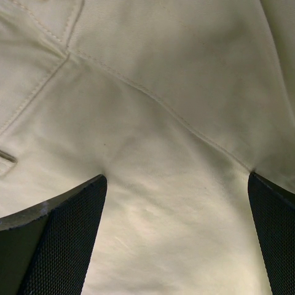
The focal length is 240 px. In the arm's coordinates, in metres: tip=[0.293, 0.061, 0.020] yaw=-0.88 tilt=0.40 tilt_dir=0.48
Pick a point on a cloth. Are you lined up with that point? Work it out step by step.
Cloth: at (174, 123)
Where the gripper would land: (174, 177)
Gap right in the image ~ 0.000 m
Gap up in the image ~ 0.038 m
Image right, in the arm's axes = (cos(yaw), sin(yaw)) = (cos(-0.88), sin(-0.88)) = (0.637, -0.771)
Image up, in the arm's axes = (-sin(yaw), cos(yaw)) = (0.771, 0.637)
Move = gap right * image right + gap up * image up = 0.000 * (0.637, -0.771) + 0.038 * (0.771, 0.637) = (0.029, 0.024) m
Target = tip + move = (0.293, 0.061) + (0.029, 0.024) = (0.322, 0.085) m
Distance to move = sqrt(0.029**2 + 0.024**2) = 0.038 m
Lined up (within 0.02 m)? 0.038 >= 0.02, so no
